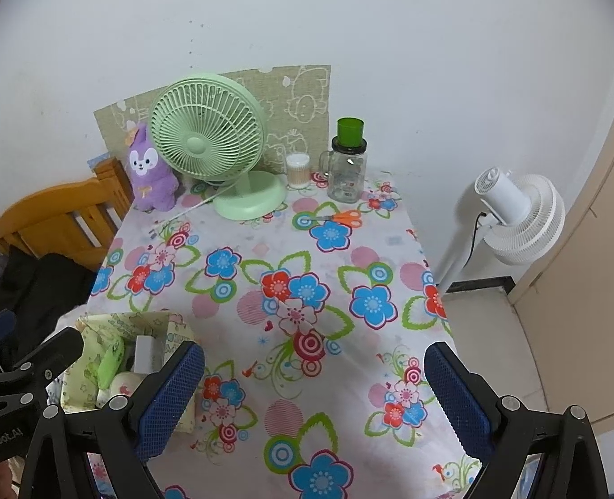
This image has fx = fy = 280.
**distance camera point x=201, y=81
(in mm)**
340 mm

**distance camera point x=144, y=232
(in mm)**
587 mm

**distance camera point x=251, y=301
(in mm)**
458 mm

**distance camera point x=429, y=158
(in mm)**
696 mm

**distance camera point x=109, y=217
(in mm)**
738 mm

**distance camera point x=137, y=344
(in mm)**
319 mm

